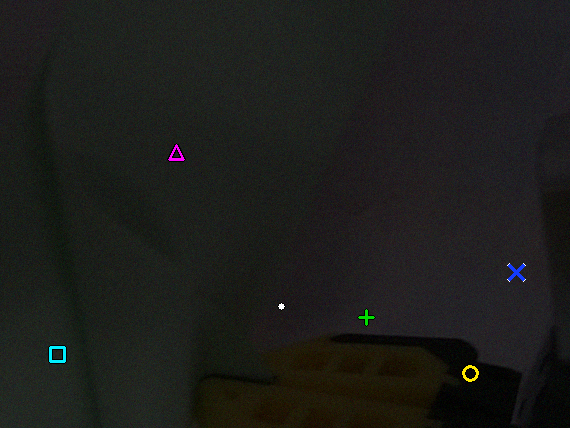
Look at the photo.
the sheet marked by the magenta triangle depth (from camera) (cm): 13.6
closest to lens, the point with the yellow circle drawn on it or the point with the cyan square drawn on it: point with the cyan square drawn on it
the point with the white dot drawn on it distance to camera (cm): 19.2
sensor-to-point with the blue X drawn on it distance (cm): 44.4
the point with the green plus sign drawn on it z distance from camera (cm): 25.0
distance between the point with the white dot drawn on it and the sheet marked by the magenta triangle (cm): 7.4
